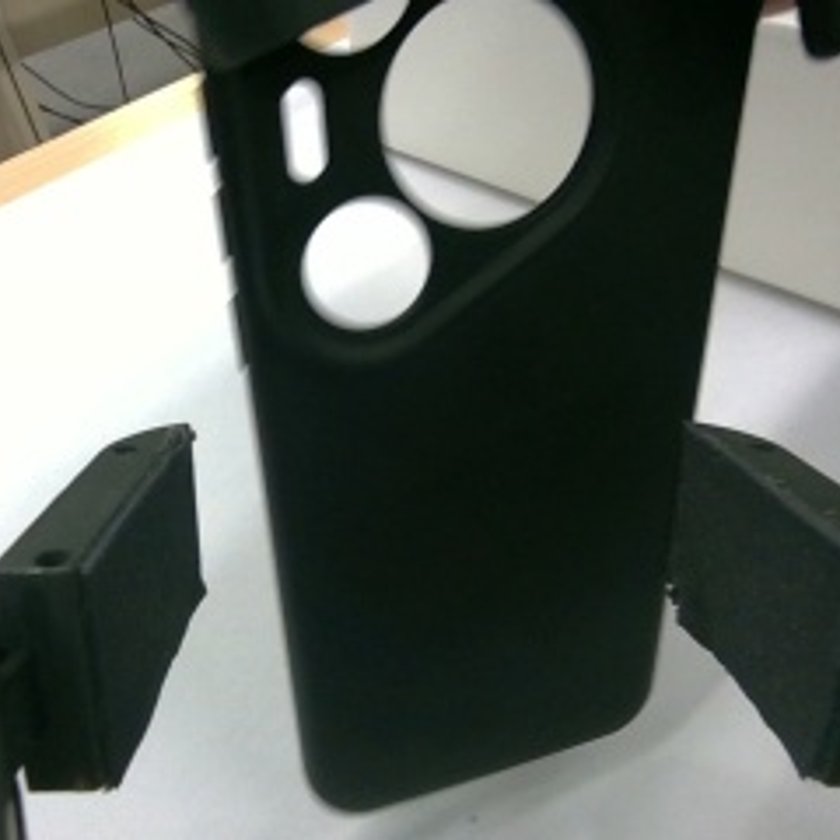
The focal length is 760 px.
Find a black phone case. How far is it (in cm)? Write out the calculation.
Pixel: (470, 428)
Edges: (255, 423), (699, 360)
Span in pixels = √((699 − 255)² + (423 − 360)²) = 448 px
Actual span ≈ 7.6 cm
Depth = focal length × actual span / span in pixels = 760 × 7.6 / 448 = 12.9 cm
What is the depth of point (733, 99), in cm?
11.3
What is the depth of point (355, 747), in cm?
14.5
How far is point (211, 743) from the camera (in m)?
0.192
